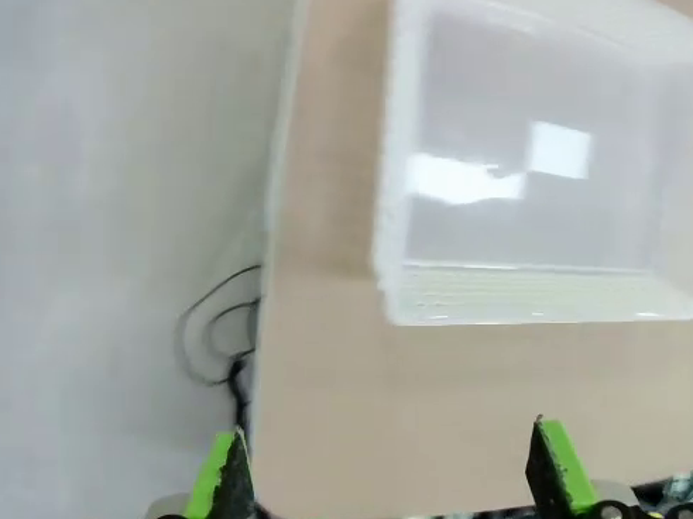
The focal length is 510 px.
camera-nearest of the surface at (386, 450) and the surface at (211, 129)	The surface at (386, 450).
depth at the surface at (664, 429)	17.4 inches.
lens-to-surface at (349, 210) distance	12.6 inches.
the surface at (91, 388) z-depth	47.6 inches.
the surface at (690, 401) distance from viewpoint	17.4 inches.
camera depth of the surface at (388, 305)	10.4 inches.
